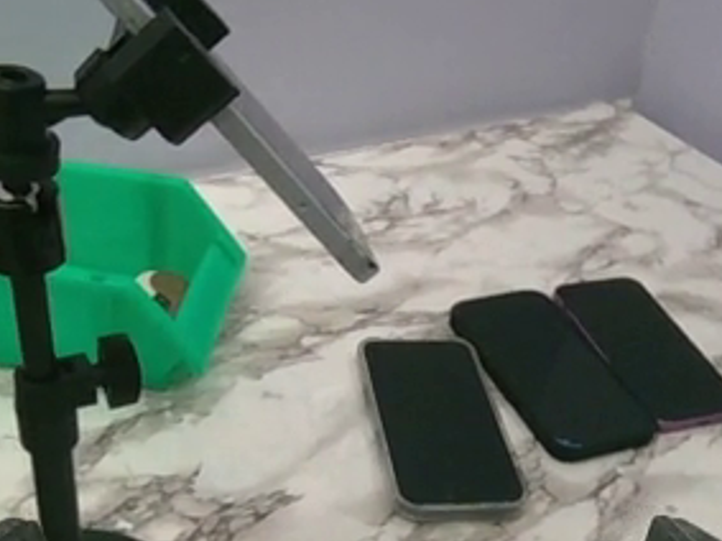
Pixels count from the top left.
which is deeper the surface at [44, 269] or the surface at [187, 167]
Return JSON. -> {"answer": "surface at [187, 167]"}
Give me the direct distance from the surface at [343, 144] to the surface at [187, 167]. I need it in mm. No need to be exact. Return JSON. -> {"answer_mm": 145}
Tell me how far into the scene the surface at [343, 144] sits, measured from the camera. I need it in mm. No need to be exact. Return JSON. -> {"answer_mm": 878}
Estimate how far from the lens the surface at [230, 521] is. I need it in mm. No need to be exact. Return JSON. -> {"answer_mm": 503}
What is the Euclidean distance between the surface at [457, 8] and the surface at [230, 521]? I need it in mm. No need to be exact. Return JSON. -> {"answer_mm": 527}
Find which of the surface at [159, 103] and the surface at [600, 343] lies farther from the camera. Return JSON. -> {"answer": "surface at [600, 343]"}
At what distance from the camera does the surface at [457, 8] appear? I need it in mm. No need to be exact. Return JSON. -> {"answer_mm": 874}
